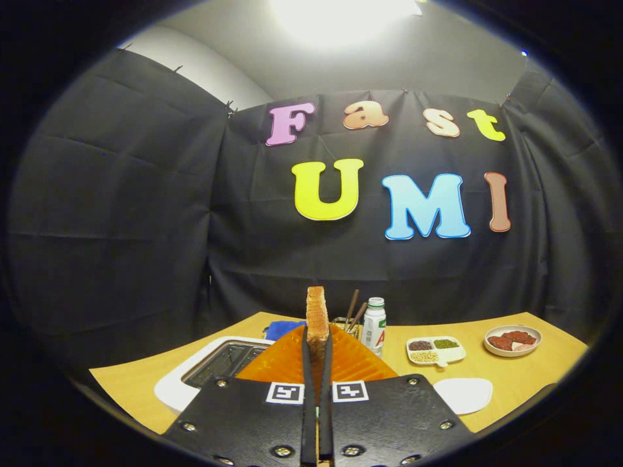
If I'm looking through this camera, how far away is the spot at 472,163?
It's about 28 inches away.
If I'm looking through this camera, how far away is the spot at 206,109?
It's about 35 inches away.
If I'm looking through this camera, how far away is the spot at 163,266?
It's about 30 inches away.
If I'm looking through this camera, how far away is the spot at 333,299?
It's about 32 inches away.
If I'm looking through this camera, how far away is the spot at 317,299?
It's about 6 inches away.
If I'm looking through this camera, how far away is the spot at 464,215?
It's about 28 inches away.
